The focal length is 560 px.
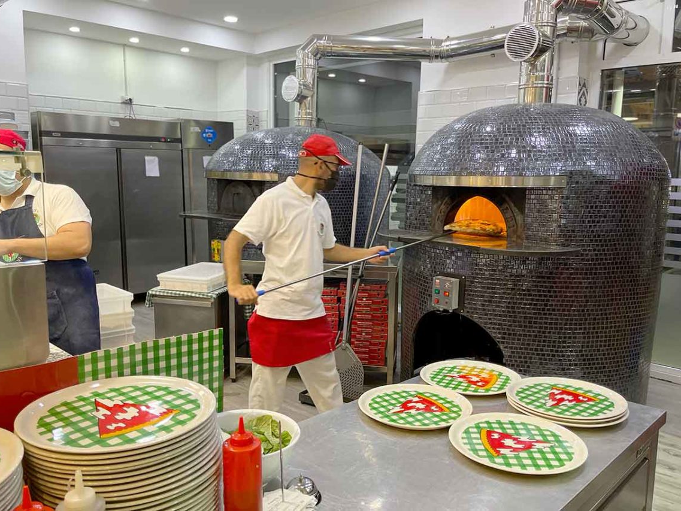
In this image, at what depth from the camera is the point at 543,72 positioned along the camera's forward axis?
308 cm

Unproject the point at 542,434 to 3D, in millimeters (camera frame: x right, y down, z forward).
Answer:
(500, 442, 1388)

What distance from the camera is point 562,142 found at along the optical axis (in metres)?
2.72

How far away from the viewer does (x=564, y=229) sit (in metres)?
2.68

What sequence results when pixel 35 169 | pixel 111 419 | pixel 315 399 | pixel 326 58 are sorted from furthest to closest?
1. pixel 326 58
2. pixel 315 399
3. pixel 35 169
4. pixel 111 419

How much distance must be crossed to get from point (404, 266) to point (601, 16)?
183 centimetres

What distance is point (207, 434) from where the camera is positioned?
89 cm

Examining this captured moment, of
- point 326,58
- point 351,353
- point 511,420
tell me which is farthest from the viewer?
point 326,58

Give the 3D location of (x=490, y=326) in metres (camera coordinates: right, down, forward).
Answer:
(0.76, 0.36, 2.83)

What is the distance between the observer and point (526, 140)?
9.03 ft

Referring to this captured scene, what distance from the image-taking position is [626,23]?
11.4 ft

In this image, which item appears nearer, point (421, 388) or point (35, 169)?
point (35, 169)

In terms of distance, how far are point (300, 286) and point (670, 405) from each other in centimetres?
255

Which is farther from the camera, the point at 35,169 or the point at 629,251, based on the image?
the point at 629,251

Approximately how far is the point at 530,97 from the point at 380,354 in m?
1.84

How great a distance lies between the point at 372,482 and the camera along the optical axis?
121 cm

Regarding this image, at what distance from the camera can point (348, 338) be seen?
3.64 meters

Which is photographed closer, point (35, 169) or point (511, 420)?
point (35, 169)

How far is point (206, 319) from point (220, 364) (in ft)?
8.54

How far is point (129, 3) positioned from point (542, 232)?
4420mm

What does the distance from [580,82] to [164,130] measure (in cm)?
401

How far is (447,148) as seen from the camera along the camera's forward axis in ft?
9.79

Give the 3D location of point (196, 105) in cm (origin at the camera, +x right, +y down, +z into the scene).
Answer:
(-170, -178, 661)
